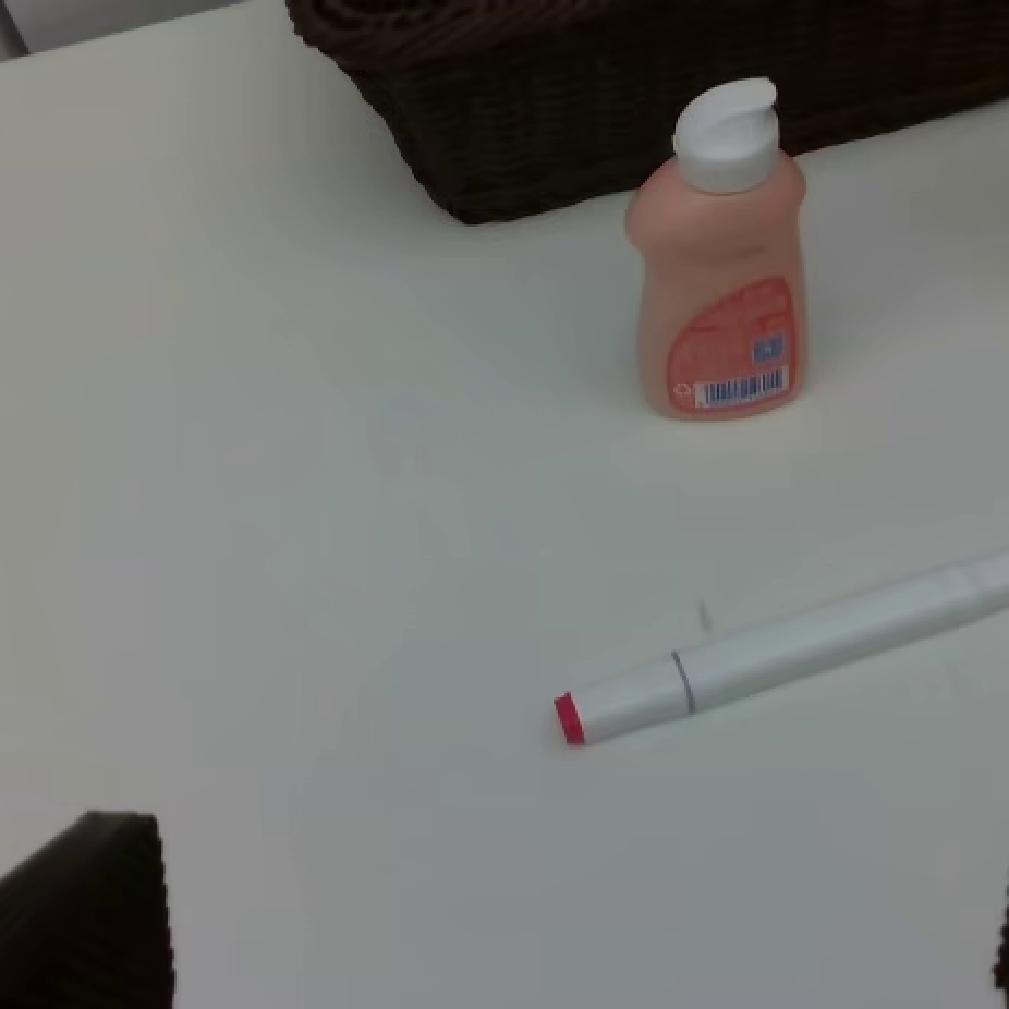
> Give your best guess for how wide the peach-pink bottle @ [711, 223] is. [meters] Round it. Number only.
0.05
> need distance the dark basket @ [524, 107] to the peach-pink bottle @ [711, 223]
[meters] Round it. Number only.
0.12
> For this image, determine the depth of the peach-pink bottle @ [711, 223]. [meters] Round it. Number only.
0.38
